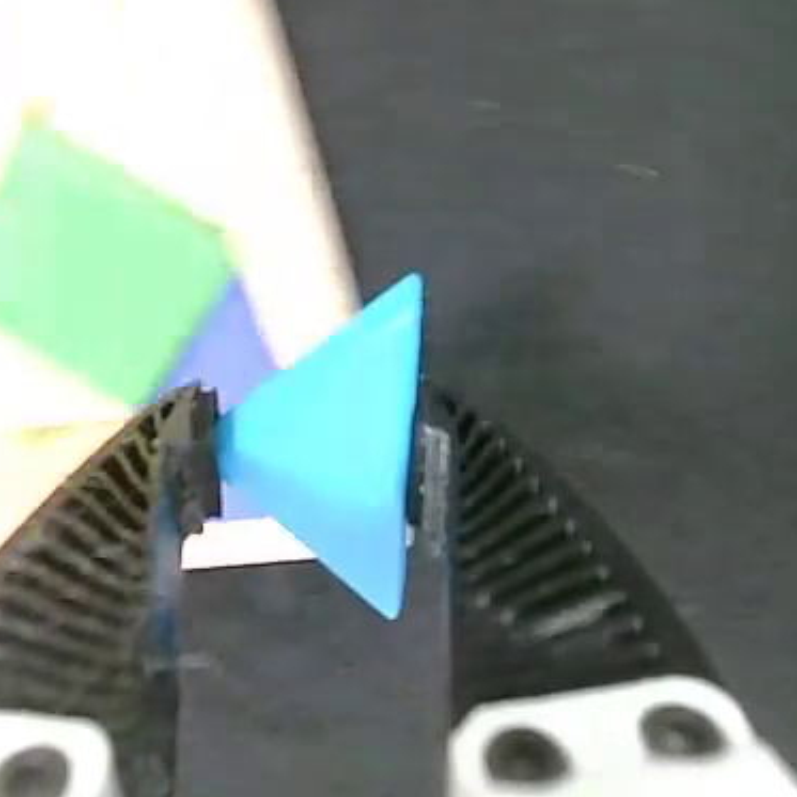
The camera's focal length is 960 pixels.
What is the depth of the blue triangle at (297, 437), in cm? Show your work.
Real size: about 2.7 cm
Opposite edges: (220, 431), (416, 447)
Apparent size = sqrt((416 - 220)^2 + (447 - 431)^2) = 197 px
Distance from the camera = focal length * real size / apparent size = 960 * 2.7 / 197 = 13.2 cm
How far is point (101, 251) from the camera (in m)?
0.15
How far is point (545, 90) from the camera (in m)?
0.14
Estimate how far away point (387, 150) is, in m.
0.14
